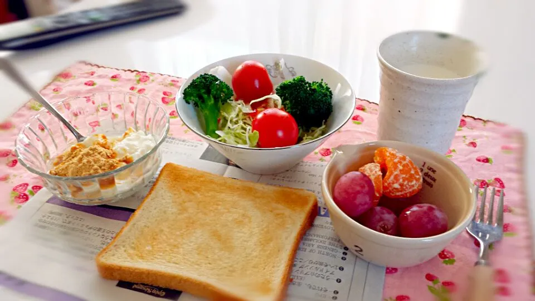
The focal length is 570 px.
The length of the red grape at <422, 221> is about 1.3 inches.
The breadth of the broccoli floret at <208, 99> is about 1.6 inches.
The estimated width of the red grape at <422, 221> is 0.9 inches.
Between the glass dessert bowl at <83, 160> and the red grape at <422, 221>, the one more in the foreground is the red grape.
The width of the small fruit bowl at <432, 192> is 4.0 inches.
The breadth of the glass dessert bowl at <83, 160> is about 4.8 inches.
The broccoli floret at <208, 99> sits 18.6 inches from the camera.
